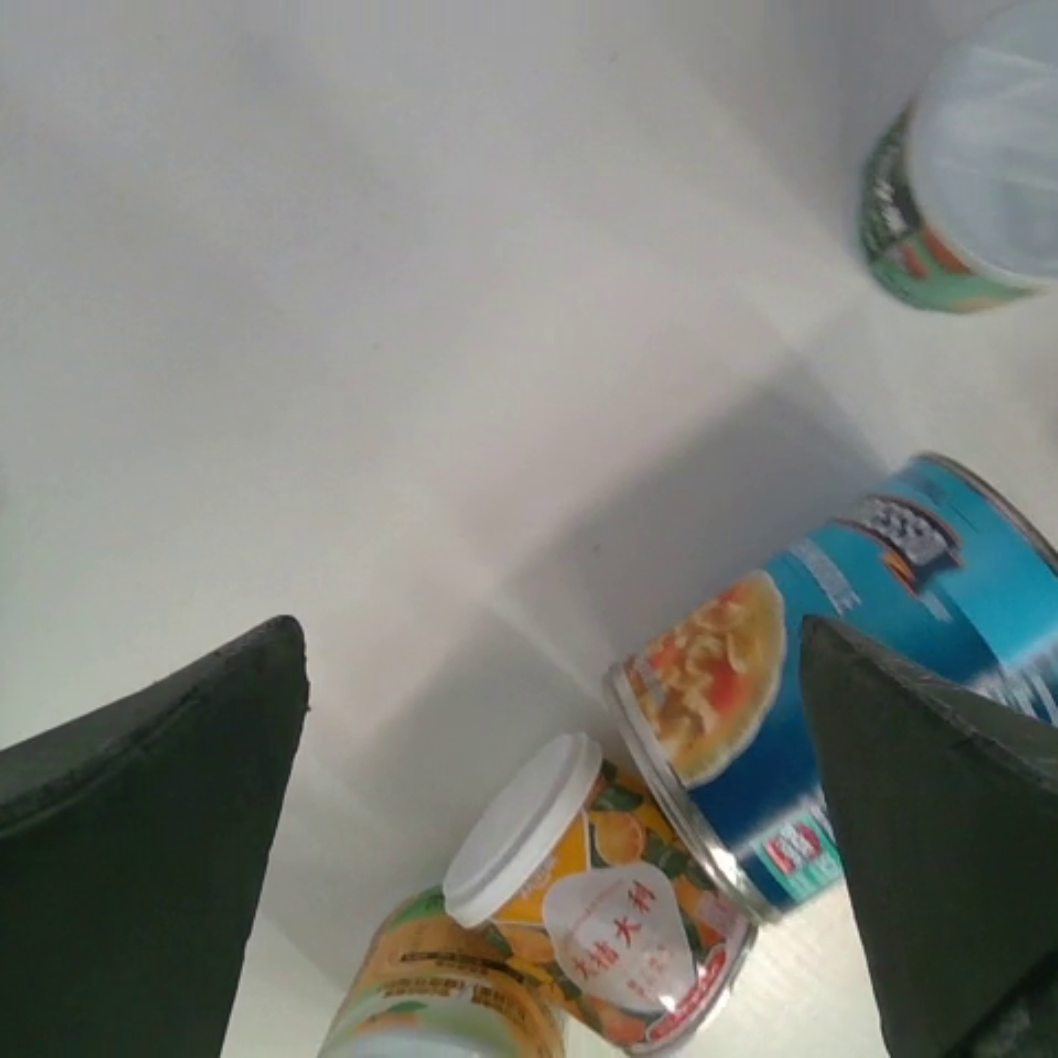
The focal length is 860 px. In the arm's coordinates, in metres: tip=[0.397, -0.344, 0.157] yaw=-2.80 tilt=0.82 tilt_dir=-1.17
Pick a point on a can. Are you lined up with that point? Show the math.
Can: at (578, 880)
Spot straight below the gripper: (581, 561)
Gap right in the picture ~ 0.001 m
Gap up in the picture ~ -0.082 m
Picture right, in the arm's axes = (cos(yaw), sin(yaw)) = (cos(-2.80), sin(-2.80)) = (-0.942, -0.335)
Picture up, in the arm's axes = (-sin(yaw), cos(yaw)) = (0.335, -0.942)
Move = gap right * picture right + gap up * picture up = 0.001 * (-0.942, -0.335) + (-0.082) * (0.335, -0.942) = (-0.028, 0.077) m
Goal = tip + move = (0.397, -0.344) + (-0.028, 0.077) = (0.369, -0.267) m
Distance to move = sqrt((-0.028)**2 + 0.077**2) = 0.082 m
Lined up (within 0.02 m)? 0.082 >= 0.02, so no
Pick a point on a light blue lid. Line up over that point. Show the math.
Light blue lid: at (1056, 133)
Spot straight below the gripper: (581, 561)
Gap right in the picture ~ 0.117 m
Gap up in the picture ~ 0.109 m
Picture right, in the arm's axes = (cos(yaw), sin(yaw)) = (cos(-2.80), sin(-2.80)) = (-0.942, -0.335)
Picture up, in the arm's axes = (-sin(yaw), cos(yaw)) = (0.335, -0.942)
Move = gap right * picture right + gap up * picture up = 0.117 * (-0.942, -0.335) + 0.109 * (0.335, -0.942) = (-0.074, -0.142) m
Goal = tip + move = (0.397, -0.344) + (-0.074, -0.142) = (0.323, -0.486) m
Distance to move = sqrt((-0.074)**2 + (-0.142)**2) = 0.160 m
Lined up already (within 0.02 m)? 0.160 >= 0.02, so no
